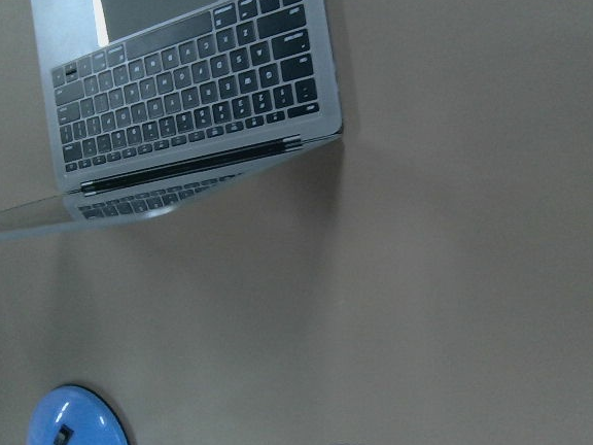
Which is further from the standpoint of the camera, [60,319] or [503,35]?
[60,319]

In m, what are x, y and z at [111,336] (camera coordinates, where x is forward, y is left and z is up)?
(0.473, 0.181, -0.112)

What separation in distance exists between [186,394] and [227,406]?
4.4 centimetres

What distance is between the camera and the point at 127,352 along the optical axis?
1.529 ft

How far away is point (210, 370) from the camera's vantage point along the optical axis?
0.423 metres

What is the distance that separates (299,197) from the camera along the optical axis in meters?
0.372

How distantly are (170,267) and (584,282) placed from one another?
1.070ft

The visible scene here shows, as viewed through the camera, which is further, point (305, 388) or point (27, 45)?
point (27, 45)

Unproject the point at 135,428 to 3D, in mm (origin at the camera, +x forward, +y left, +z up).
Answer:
(469, 156, -200)

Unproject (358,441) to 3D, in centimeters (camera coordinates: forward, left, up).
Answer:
(36.6, -4.8, -16.8)

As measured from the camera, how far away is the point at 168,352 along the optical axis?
0.443 meters

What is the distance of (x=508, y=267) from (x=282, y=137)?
7.33 inches

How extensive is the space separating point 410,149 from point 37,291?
1.380 ft

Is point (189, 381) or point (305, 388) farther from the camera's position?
point (189, 381)

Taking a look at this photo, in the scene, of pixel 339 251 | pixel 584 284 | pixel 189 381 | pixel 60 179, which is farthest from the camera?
pixel 60 179

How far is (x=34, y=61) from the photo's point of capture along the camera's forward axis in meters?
0.491

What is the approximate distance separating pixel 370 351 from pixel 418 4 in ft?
0.822

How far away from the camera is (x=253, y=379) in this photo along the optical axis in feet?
1.324

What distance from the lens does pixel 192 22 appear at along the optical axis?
39.4 centimetres

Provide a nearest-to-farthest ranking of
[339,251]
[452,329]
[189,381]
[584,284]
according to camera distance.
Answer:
1. [584,284]
2. [452,329]
3. [339,251]
4. [189,381]

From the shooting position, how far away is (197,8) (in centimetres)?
39.1

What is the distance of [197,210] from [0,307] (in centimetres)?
30.1

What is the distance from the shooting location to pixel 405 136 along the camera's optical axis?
33.2 cm
